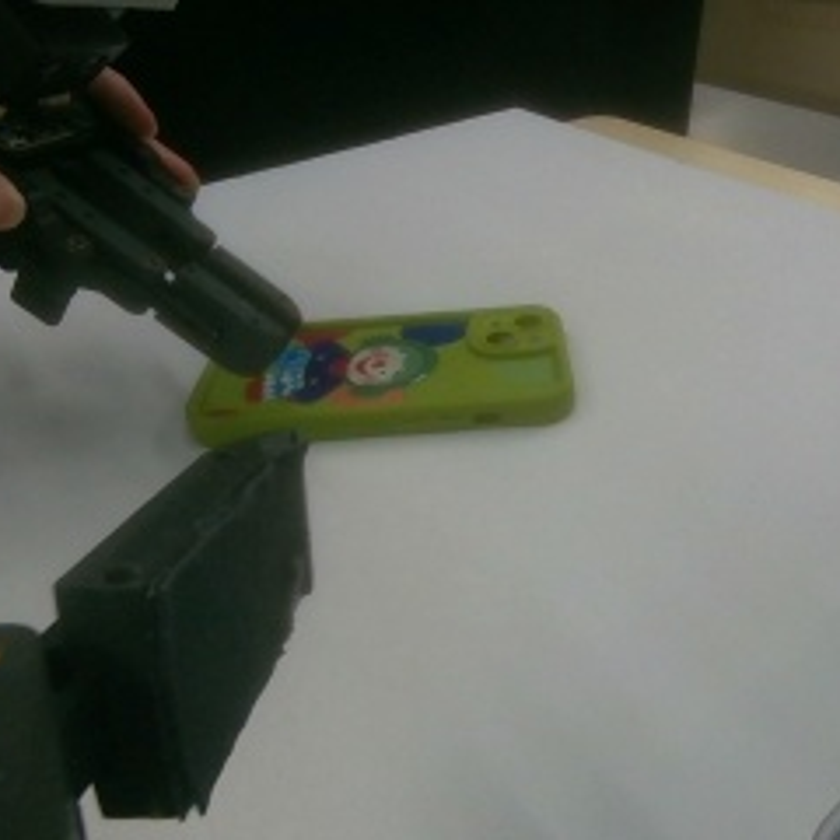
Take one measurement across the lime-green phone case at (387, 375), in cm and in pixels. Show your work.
Physical span: about 15.0 cm
Opposite edges: (195, 389), (569, 362)
Span in pixels = sqrt((569 - 195)^2 + (389 - 362)^2) = 375 px
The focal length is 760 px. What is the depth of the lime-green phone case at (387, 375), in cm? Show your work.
Depth = focal length * physical span / span in pixels = 760 * 15.0 / 375 = 30.4 cm
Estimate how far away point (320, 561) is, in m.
0.242
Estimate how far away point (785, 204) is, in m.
0.467
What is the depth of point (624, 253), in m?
0.418
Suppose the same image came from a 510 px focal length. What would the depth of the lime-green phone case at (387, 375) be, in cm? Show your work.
Depth = focal length * physical span / span in pixels = 510 * 15.0 / 375 = 20.4 cm
